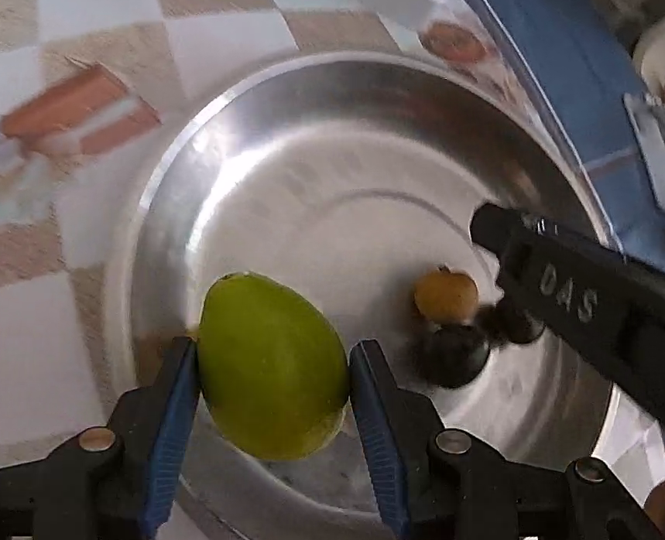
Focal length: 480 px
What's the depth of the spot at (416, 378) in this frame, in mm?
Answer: approximately 202 mm
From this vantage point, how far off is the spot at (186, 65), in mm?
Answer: approximately 207 mm
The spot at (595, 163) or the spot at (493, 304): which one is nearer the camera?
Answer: the spot at (493, 304)
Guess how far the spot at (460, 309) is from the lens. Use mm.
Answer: approximately 193 mm
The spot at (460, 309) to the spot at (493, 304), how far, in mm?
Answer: approximately 42 mm
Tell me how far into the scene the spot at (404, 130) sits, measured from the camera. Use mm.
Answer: approximately 231 mm
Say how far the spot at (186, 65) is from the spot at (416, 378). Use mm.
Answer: approximately 182 mm
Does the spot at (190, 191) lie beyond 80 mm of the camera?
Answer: yes
